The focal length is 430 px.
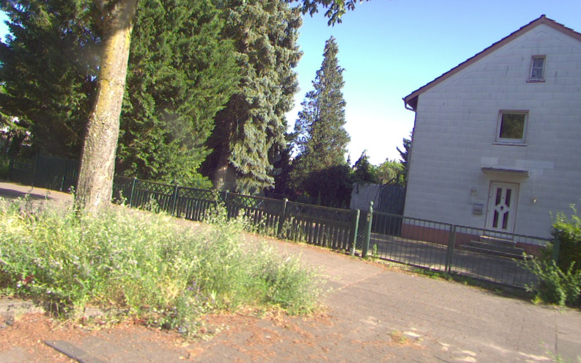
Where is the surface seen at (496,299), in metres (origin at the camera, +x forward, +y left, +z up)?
(7.36, -3.49, -1.94)

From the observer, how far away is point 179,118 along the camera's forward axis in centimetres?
1357

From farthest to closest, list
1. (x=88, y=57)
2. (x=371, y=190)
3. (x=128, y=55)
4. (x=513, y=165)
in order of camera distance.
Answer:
(x=371, y=190)
(x=513, y=165)
(x=88, y=57)
(x=128, y=55)

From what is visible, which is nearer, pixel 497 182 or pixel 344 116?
pixel 497 182

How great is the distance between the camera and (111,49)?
5577 mm

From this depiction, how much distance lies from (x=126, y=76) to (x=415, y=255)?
9538 millimetres

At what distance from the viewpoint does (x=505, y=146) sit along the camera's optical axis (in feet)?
54.2

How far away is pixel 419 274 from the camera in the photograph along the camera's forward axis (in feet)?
28.3

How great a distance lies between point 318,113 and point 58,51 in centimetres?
1889

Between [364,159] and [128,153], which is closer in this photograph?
[128,153]

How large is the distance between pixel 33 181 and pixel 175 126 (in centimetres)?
619

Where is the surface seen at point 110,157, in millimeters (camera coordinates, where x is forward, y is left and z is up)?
(5608, 2408, 311)

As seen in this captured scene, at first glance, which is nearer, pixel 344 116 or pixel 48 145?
pixel 48 145

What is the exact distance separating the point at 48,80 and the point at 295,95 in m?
12.0

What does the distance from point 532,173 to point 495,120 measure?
7.82 feet

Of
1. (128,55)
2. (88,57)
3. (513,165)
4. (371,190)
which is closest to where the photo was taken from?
(128,55)

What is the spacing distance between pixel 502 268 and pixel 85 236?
11282 mm

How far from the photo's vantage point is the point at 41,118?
1456 centimetres

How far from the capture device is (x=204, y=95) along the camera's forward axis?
1404cm

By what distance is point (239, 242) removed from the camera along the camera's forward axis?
208 inches

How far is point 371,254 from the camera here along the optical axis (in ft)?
37.0

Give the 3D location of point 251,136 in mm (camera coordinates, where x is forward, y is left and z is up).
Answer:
(19451, 1813, 2008)

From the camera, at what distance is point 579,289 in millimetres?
7354
